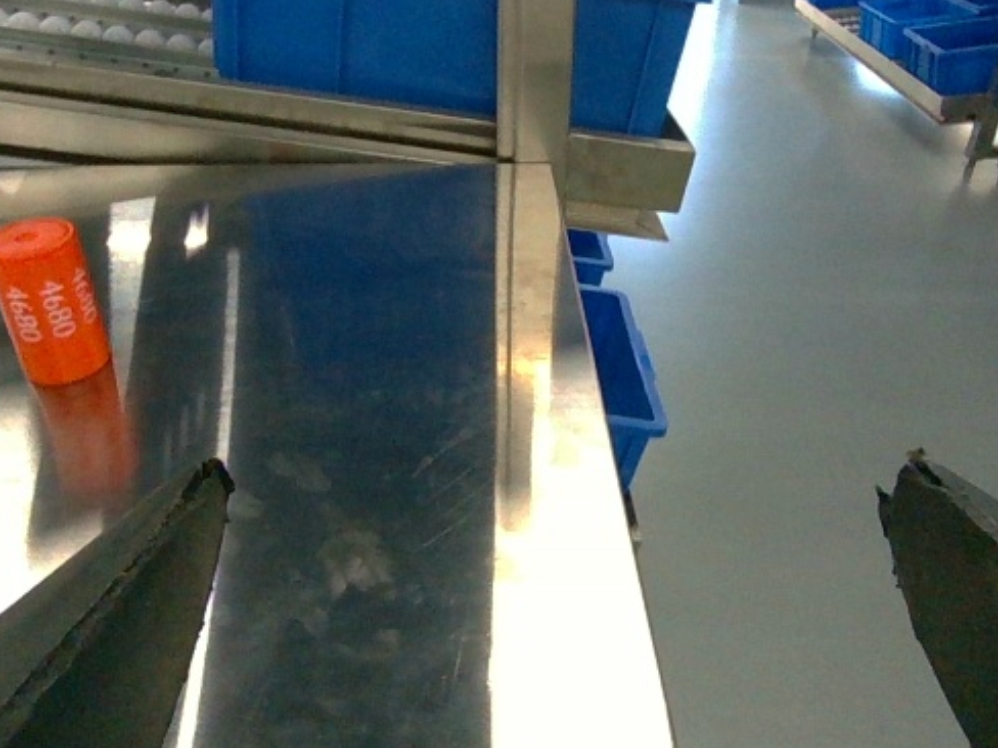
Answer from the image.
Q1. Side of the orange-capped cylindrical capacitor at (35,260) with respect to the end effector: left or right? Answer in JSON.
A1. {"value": "left"}

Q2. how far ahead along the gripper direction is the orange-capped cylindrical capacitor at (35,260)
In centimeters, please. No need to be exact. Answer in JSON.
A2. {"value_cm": 30}

